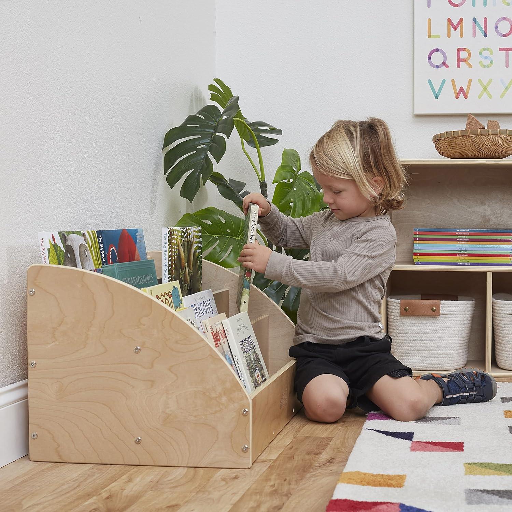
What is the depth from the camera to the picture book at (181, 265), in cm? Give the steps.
Edge pixels: (183, 227), (183, 296)
Actual span parallel to the image plane ≈ 16.3 cm
Apparent span = 296 − 227 = 69 px
Focal length ≈ 590 px
Depth = focal length × actual span / apparent span = 590 × 16.3 / 69 = 139.4 cm
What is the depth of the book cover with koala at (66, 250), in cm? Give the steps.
Edge pixels: (40, 251), (99, 249)
Actual span parallel to the image plane ≈ 11.5 cm
Apparent span = √((99 − 40)² + (251 − 249)²) = 59 px
Depth = focal length × actual span / apparent span = 590 × 11.5 / 59 = 115.0 cm
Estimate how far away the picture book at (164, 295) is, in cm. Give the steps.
Edge pixels: (142, 291), (178, 282)
Actual span parallel to the image plane ≈ 7.6 cm
Apparent span = √((178 − 142)² + (291 − 282)²) = 37 px
Depth = focal length × actual span / apparent span = 590 × 7.6 / 37 = 121.2 cm
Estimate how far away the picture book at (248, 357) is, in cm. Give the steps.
Edge pixels: (232, 315), (257, 388)
Actual span parallel to the image plane ≈ 16.4 cm
Apparent span = √((257 − 232)² + (388 − 315)²) = 77 px
Depth = focal length × actual span / apparent span = 590 × 16.4 / 77 = 125.7 cm
